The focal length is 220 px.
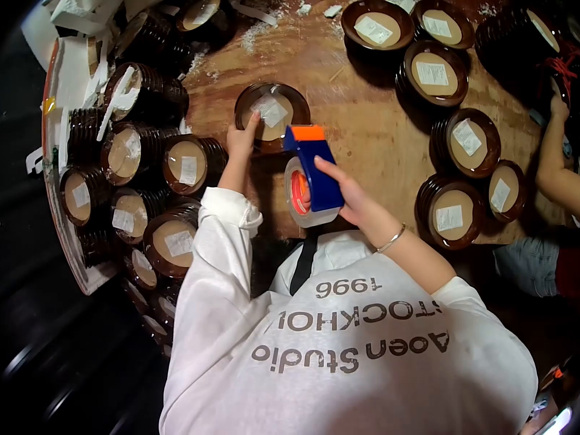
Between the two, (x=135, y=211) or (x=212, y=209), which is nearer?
(x=212, y=209)

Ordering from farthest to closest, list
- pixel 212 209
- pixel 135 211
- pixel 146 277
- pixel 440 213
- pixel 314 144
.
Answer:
pixel 146 277, pixel 135 211, pixel 440 213, pixel 314 144, pixel 212 209

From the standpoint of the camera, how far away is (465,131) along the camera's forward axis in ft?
1.104

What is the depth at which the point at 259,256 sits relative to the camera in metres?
0.599

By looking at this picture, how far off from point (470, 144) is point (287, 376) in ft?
1.699

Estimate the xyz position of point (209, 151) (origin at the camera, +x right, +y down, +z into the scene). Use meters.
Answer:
(-0.187, -0.151, 0.473)

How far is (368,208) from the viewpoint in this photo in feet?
1.021

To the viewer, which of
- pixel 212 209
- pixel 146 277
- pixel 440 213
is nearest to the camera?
pixel 212 209

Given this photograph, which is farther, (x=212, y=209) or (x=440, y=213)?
(x=440, y=213)

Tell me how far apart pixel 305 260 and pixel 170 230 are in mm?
296

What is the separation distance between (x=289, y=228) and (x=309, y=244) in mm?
117

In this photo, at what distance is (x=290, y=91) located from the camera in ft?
1.253

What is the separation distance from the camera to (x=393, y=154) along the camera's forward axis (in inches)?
18.60

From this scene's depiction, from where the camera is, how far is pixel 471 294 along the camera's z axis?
0.749 feet

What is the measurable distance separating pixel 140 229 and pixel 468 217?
786mm

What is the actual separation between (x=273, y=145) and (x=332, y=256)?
255 millimetres

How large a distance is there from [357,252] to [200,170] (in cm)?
40.3

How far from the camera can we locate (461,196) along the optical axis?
0.377 meters

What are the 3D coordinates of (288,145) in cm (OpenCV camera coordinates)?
(-0.3, -11.7, 35.3)

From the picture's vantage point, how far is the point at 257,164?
22.14 inches

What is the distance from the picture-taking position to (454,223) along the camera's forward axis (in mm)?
398

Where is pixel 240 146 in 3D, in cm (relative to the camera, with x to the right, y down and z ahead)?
(-8.7, -12.5, 37.2)

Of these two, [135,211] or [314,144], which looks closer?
[314,144]
